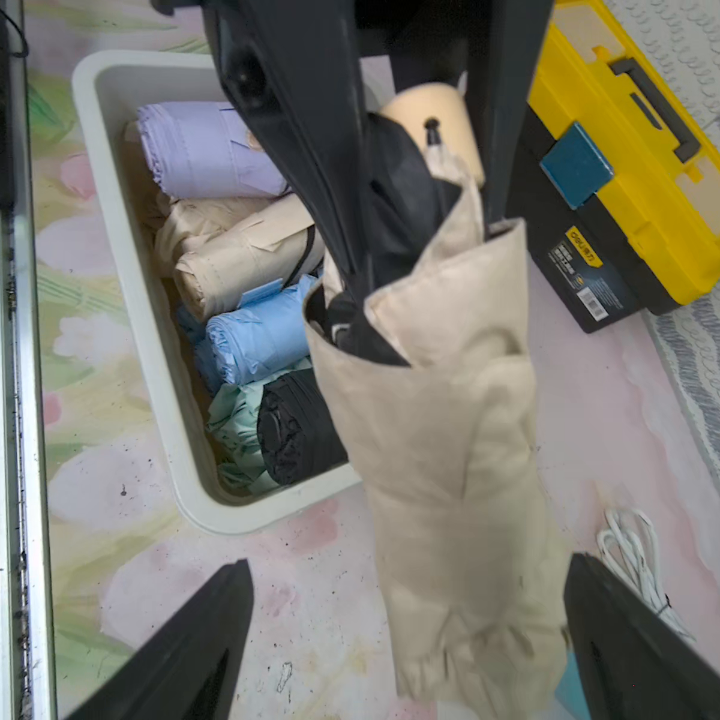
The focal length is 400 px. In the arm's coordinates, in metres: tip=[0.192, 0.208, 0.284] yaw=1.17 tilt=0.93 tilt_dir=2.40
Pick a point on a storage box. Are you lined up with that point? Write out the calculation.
Storage box: at (120, 81)
Going straight down, the gripper lands at: (380, 575)
Error right in the picture ≈ -0.143 m
Error up in the picture ≈ 0.262 m
Picture right, in the arm's axes = (cos(yaw), sin(yaw)) = (cos(1.17), sin(1.17)) = (0.390, 0.921)
Picture up, in the arm's axes = (-sin(yaw), cos(yaw)) = (-0.921, 0.390)
Move = error right × picture right + error up × picture up = -0.143 × (0.390, 0.921) + 0.262 × (-0.921, 0.390) = (-0.297, -0.030) m
Target = tip + move = (0.192, 0.208) + (-0.297, -0.030) = (-0.105, 0.178) m
Length of the move = √((-0.297)² + (-0.030)²) = 0.299 m
Lined up (within 0.02 m)? 0.299 ≥ 0.02, so no
